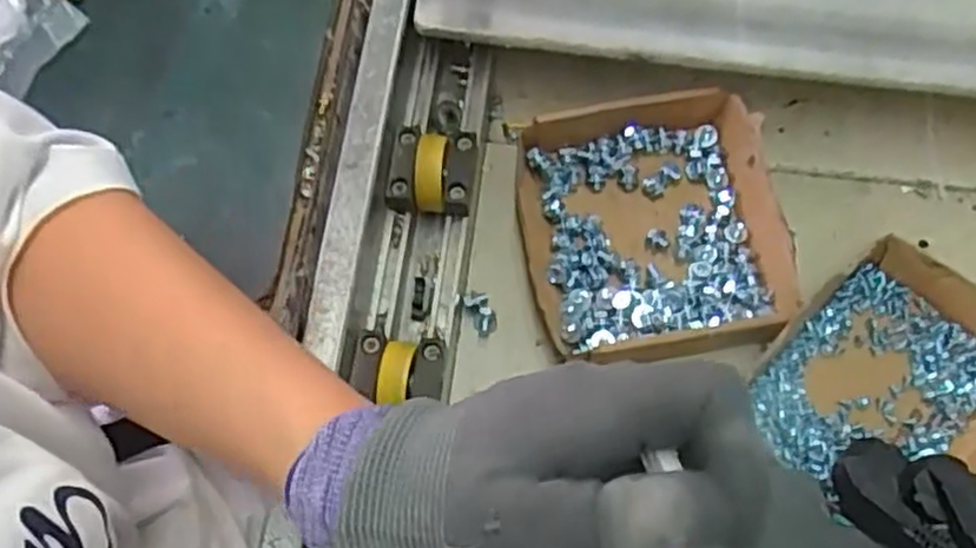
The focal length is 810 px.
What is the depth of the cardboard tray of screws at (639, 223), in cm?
53.6
